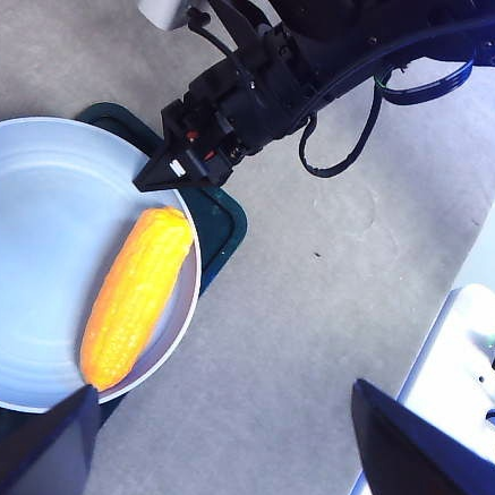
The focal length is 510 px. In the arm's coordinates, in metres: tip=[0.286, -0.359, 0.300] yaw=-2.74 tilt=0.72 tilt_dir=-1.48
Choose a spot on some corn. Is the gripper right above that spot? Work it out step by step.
Corn: pixel (136, 289)
Where the gripper would land: (131, 430)
Error right in the image ~ -0.006 m
Error up in the image ~ 0.091 m
Image right, in the arm's axes = (cos(yaw), sin(yaw)) = (cos(-2.74), sin(-2.74)) = (-0.920, -0.391)
Image up, in the arm's axes = (-sin(yaw), cos(yaw)) = (0.391, -0.920)
Move = error right * image right + error up * image up = -0.006 * (-0.920, -0.391) + 0.091 * (0.391, -0.920) = (0.041, -0.081) m
New position = tip + move = (0.286, -0.359) + (0.041, -0.081) = (0.327, -0.440) m
Length of the move = sqrt(0.041**2 + (-0.081)**2) = 0.091 m
Lined up (within 0.02 m)? 0.091 >= 0.02, so no
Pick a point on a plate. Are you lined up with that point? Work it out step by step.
Plate: pixel (10, 227)
Where the gripper would land: (131, 430)
Error right in the image ~ -0.097 m
Error up in the image ~ 0.143 m
Image right, in the arm's axes = (cos(yaw), sin(yaw)) = (cos(-2.74), sin(-2.74)) = (-0.920, -0.391)
Image up, in the arm's axes = (-sin(yaw), cos(yaw)) = (0.391, -0.920)
Move = error right * image right + error up * image up = -0.097 * (-0.920, -0.391) + 0.143 * (0.391, -0.920) = (0.145, -0.094) m
New position = tip + move = (0.286, -0.359) + (0.145, -0.094) = (0.431, -0.453) m
Length of the move = sqrt(0.145**2 + (-0.094)**2) = 0.173 m
Lined up (within 0.02 m)? 0.173 >= 0.02, so no
